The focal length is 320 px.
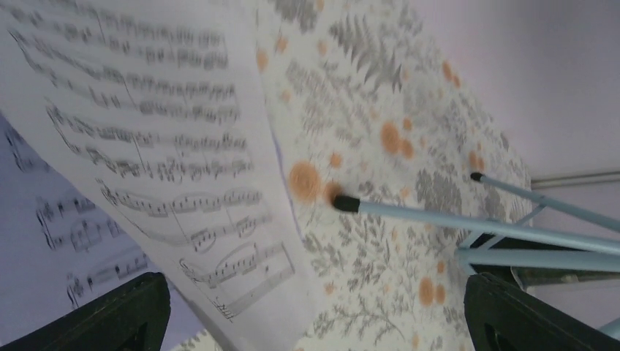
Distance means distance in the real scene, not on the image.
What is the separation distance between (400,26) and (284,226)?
388mm

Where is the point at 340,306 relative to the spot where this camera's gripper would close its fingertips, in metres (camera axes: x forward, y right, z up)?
(0.234, 0.028, -0.103)

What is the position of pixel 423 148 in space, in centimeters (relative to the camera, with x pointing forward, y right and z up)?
(49.5, 17.6, 4.0)

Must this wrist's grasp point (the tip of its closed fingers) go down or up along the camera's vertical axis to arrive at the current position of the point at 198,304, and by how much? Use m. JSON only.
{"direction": "down", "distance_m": 0.062}

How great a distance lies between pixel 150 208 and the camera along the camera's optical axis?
222 mm

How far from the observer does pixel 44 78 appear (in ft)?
0.630

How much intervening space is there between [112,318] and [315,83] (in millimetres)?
316

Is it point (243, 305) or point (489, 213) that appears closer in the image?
point (243, 305)

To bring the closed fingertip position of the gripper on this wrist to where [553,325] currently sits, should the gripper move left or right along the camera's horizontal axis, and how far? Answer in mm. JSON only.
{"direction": "right", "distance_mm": 45}

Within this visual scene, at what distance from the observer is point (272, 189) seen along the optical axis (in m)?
0.293

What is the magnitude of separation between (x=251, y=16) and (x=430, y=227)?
0.373 metres

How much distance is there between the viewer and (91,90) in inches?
8.17

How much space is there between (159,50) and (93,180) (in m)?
0.110

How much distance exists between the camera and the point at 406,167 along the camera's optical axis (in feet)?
1.486

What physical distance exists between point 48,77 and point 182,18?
10.9 centimetres

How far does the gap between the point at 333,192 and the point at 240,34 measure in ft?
0.601

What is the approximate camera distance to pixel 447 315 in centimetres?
47.2

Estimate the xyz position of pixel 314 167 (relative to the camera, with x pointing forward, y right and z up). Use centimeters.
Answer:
(33.3, 0.3, 0.8)

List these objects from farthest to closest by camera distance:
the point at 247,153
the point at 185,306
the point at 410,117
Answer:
the point at 410,117
the point at 247,153
the point at 185,306

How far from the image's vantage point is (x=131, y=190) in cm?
21.6

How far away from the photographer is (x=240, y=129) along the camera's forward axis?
0.919ft

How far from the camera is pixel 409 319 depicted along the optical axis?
40.6cm

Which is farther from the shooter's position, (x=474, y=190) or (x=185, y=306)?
(x=474, y=190)

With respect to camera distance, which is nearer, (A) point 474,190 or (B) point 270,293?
(B) point 270,293

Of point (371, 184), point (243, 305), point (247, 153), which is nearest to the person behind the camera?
point (243, 305)

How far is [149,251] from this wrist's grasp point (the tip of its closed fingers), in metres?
0.168

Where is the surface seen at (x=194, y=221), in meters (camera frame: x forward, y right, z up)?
(0.241, -0.089, -0.036)
